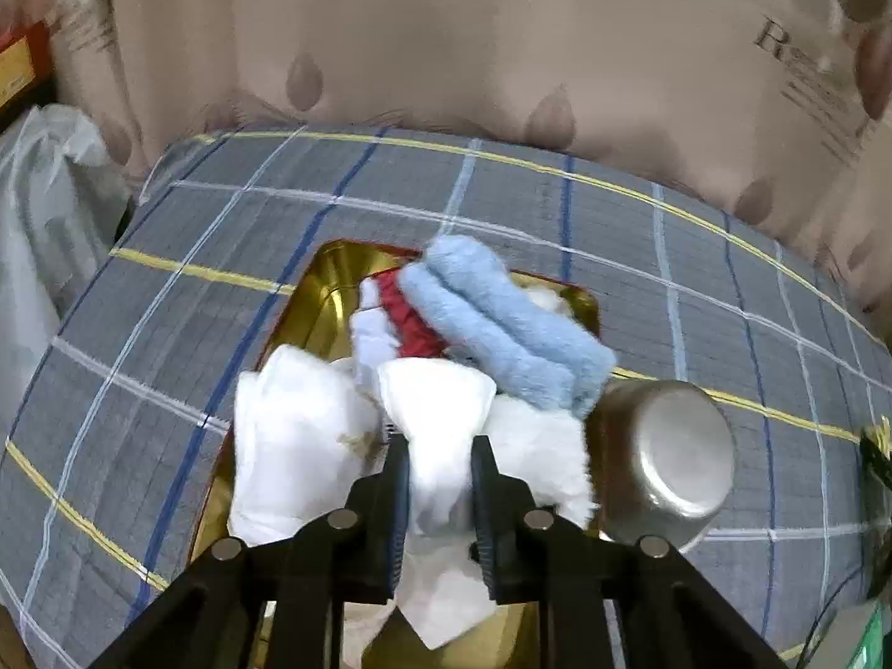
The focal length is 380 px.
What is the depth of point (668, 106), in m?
0.281
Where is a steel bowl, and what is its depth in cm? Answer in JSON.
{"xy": [665, 477], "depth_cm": 16.8}
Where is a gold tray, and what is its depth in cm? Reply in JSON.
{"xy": [496, 653], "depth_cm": 15.0}
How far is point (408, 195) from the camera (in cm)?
32.8
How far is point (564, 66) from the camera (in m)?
0.282
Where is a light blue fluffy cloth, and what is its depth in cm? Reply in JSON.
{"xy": [461, 288], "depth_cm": 18.1}
